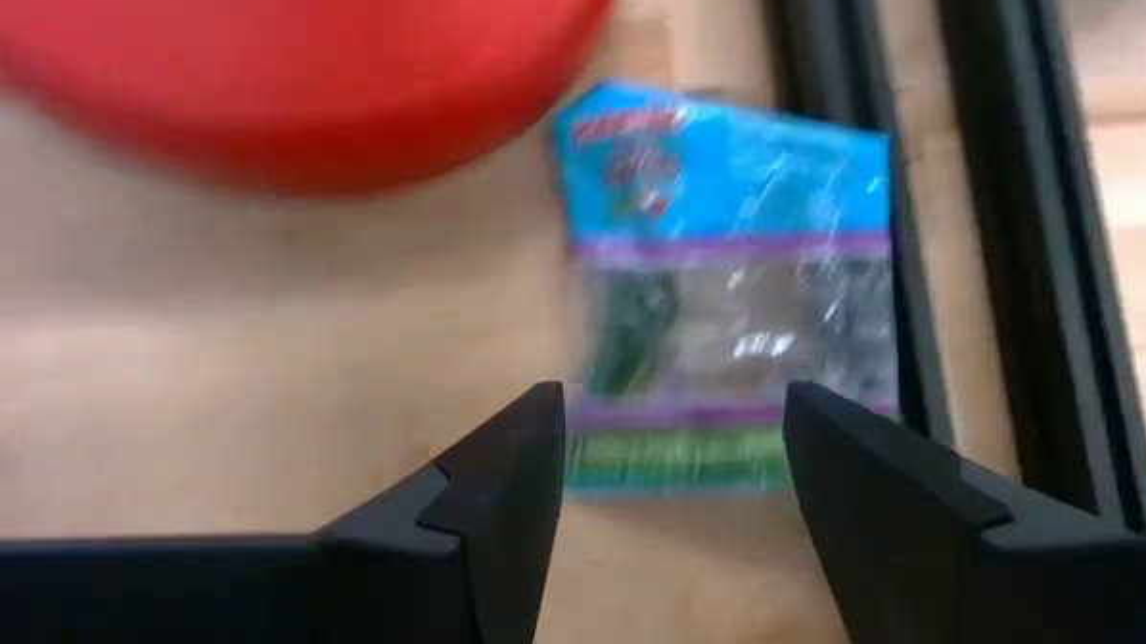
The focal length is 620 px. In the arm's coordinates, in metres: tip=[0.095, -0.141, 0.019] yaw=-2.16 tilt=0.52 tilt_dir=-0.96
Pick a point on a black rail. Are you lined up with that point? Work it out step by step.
Black rail: pixel (1014, 242)
Going straight down, the gripper lands at: (643, 399)
Gap right in the image ≈ 0.110 m
Gap up in the image ≈ 0.042 m
Image right, in the arm's axes = (cos(yaw), sin(yaw)) = (cos(-2.16), sin(-2.16)) = (-0.556, -0.831)
Image up, in the arm's axes = (-sin(yaw), cos(yaw)) = (0.831, -0.556)
Move = gap right × image right + gap up × image up = 0.110 × (-0.556, -0.831) + 0.042 × (0.831, -0.556) = (-0.026, -0.115) m
Target = tip + move = (0.095, -0.141) + (-0.026, -0.115) = (0.069, -0.256) m
Length of the move = √((-0.026)² + (-0.115)²) = 0.118 m
Lined up (within 0.02 m)? 0.118 ≥ 0.02, so no
